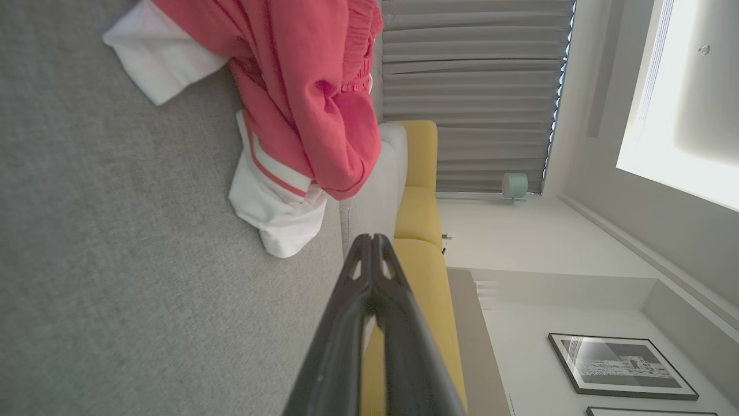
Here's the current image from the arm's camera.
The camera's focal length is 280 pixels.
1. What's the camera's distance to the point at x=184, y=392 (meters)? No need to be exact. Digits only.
0.14
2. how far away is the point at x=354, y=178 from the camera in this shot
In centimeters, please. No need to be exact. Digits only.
16
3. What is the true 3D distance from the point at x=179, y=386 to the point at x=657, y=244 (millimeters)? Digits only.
3127
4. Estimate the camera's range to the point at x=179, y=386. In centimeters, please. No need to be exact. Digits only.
13
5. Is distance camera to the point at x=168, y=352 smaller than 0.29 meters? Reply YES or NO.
YES
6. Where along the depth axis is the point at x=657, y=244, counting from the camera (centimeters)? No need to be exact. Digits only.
214
